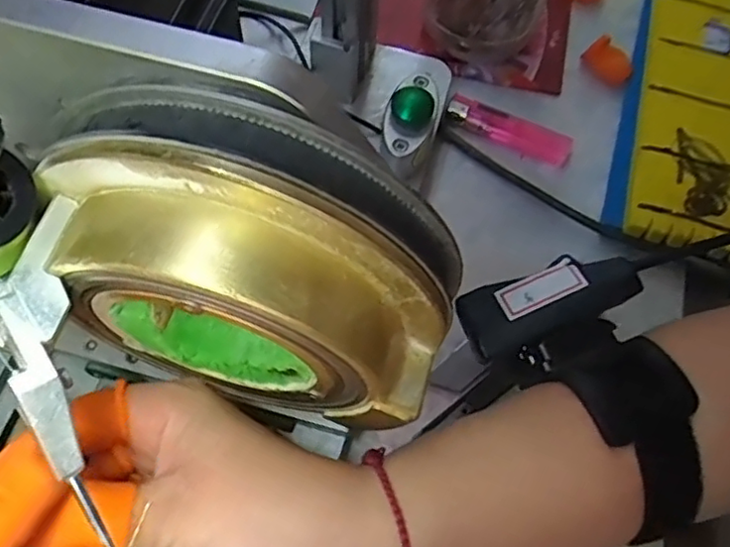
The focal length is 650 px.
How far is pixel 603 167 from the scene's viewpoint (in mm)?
390

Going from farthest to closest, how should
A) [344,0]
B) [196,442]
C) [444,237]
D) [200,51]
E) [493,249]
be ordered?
1. [493,249]
2. [344,0]
3. [196,442]
4. [444,237]
5. [200,51]

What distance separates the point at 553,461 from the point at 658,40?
29.7cm

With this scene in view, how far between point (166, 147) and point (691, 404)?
186 millimetres

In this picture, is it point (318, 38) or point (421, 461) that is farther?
point (318, 38)

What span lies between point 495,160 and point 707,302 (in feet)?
0.469

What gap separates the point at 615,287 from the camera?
0.253m

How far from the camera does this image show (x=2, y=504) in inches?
5.85

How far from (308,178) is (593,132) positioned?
301 millimetres

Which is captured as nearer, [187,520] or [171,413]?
[187,520]

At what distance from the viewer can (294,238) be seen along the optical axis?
14.7 centimetres

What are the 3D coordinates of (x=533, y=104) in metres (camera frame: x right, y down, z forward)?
(0.104, -0.105, 0.401)

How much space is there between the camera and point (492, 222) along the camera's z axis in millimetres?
379

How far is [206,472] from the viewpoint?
0.617 feet

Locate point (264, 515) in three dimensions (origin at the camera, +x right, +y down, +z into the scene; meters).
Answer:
(-0.029, 0.069, 0.184)

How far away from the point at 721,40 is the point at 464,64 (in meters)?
0.154

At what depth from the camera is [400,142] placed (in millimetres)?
339

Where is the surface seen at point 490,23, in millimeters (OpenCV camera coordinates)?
(72, -145, 374)

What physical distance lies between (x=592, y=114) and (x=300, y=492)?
1.018ft

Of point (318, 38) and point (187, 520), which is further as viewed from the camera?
point (318, 38)

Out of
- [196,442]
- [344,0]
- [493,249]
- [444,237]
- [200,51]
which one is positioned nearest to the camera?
[200,51]

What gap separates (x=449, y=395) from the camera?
1.059ft

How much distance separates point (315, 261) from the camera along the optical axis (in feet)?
0.490
